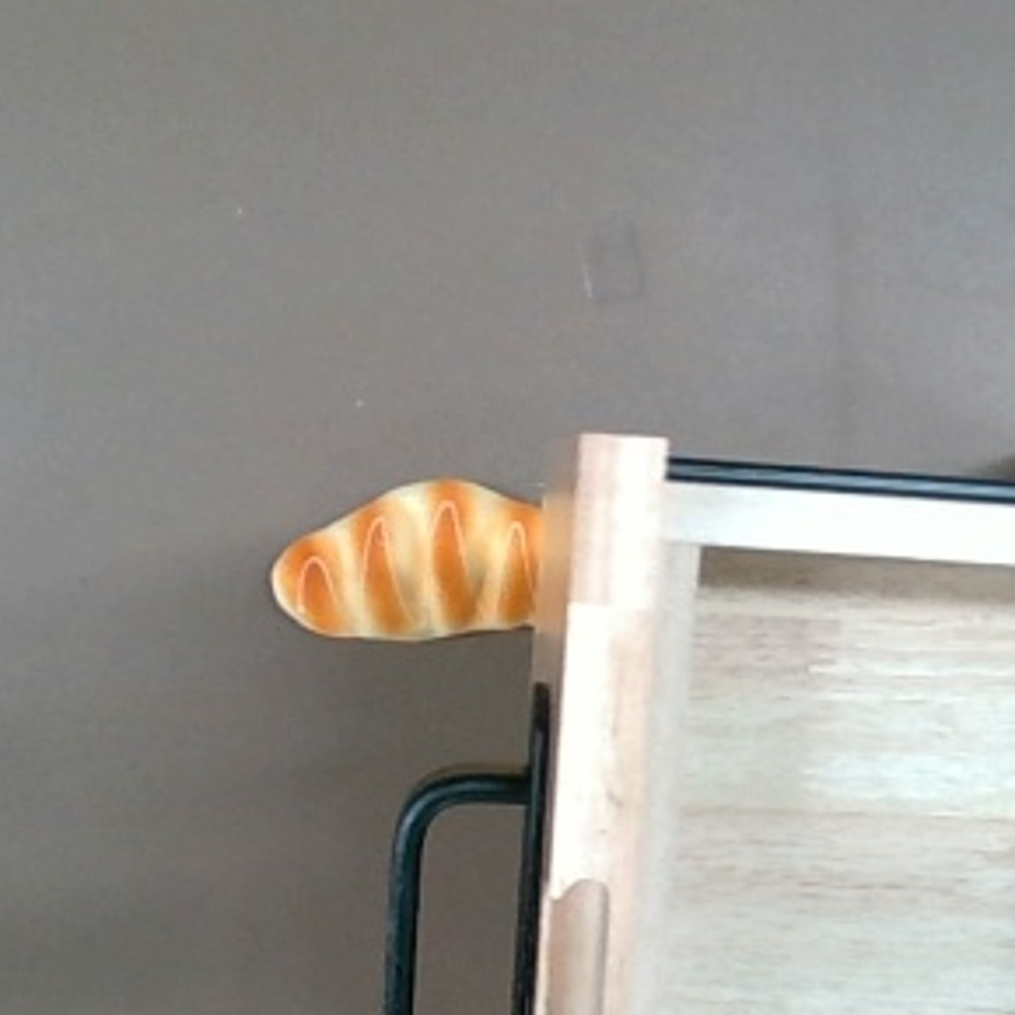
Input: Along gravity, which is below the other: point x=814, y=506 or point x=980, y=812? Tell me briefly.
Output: Point x=980, y=812 is lower.
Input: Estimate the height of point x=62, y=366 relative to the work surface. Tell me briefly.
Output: It's 0 millimeters up.
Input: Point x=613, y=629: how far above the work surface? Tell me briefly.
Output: It's 308 millimeters up.
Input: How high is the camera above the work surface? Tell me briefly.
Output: The camera is at 569 millimeters.
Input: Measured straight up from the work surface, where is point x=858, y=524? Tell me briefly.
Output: It's 269 millimeters up.
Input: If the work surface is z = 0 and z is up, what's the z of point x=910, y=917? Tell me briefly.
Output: Its height is 211 millimeters.
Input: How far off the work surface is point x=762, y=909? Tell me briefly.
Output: It's 211 millimeters up.
